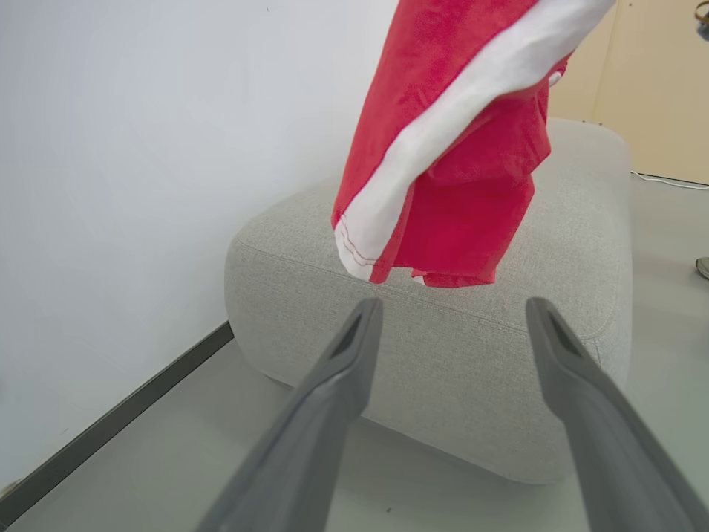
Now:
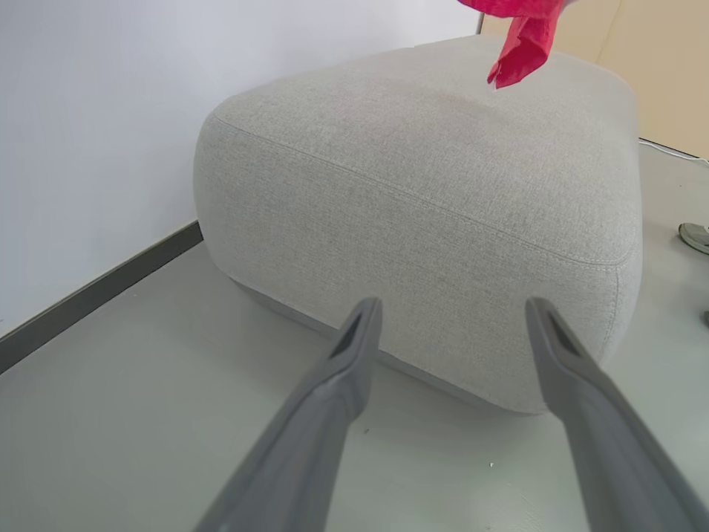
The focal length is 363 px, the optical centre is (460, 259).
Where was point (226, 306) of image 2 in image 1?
[260, 396]
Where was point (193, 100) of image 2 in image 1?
[223, 217]
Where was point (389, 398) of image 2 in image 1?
[411, 476]
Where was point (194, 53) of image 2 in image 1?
[222, 179]
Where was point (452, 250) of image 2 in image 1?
[441, 339]
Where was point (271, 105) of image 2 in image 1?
[282, 225]
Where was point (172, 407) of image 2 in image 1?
[214, 500]
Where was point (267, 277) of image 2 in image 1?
[290, 372]
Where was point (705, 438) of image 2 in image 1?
out of view
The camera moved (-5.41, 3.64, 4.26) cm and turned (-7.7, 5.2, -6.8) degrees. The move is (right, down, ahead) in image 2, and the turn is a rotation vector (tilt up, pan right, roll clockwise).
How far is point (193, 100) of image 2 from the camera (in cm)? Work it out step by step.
Same point in image 1: (223, 217)
Lens distortion: too large to triangulate
Estimated depth: about 57.0 cm
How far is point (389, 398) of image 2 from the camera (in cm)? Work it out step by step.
Same point in image 1: (411, 476)
Lens distortion: small
With the camera's turn undone = (411, 476) rotated by (7.7, -5.2, 6.8) degrees = (360, 409)
Parallax in x = 360 - 389 = -29 px
Pixels from centre = 360 - 460 = -100 px
Depth = (focal length * move right - pixels from centre * move ahead) / parallax = (363 * (-5.41) - (-100) * 4.26) / (-29) = (-1963.83 - (-426)) / (-29) = -1537.83 / (-29) = 53.0 cm
